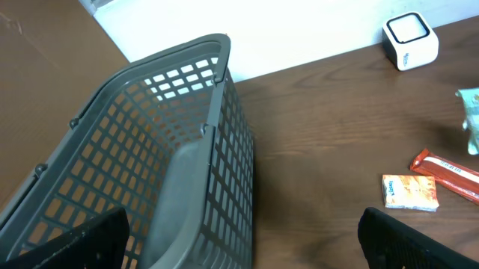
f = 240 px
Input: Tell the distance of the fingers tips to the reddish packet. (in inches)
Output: 17.6
